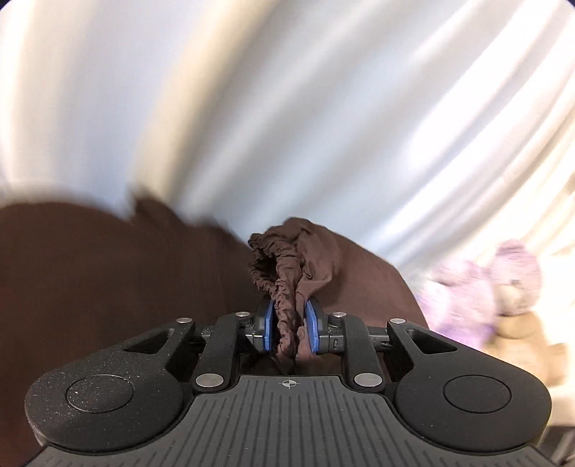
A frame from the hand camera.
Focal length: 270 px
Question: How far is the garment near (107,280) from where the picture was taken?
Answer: It's about 20.9 centimetres away.

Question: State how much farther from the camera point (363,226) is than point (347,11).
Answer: I'd say 30.4 centimetres.

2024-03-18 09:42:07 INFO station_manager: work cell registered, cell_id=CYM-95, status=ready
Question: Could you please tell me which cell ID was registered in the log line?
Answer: The registered cell ID is CYM-95.

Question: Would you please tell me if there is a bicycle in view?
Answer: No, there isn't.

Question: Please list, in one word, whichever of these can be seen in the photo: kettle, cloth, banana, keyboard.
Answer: Cloth

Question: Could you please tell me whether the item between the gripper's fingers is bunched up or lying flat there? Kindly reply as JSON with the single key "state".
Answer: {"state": "bunched up"}

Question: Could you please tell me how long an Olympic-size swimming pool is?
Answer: An Olympic-size swimming pool is 50 metres long.

